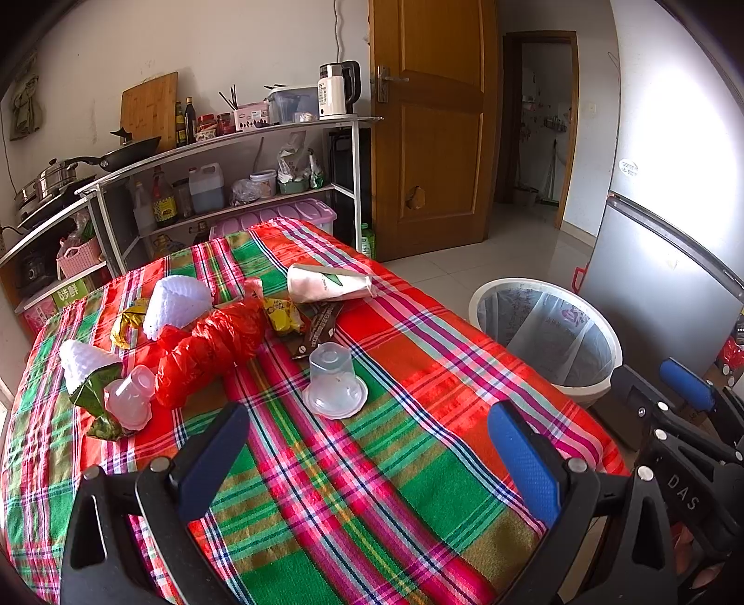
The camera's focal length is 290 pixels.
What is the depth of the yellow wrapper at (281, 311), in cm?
25.9
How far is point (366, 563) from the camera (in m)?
0.113
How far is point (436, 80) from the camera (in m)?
0.949
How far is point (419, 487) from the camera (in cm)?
14.9
